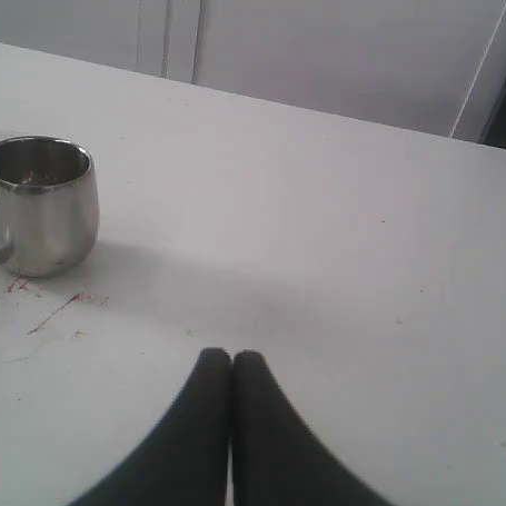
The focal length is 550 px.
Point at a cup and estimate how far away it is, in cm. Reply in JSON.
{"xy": [38, 206], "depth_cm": 34.7}
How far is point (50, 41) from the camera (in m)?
1.099
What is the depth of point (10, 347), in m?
0.338
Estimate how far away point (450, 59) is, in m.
1.012
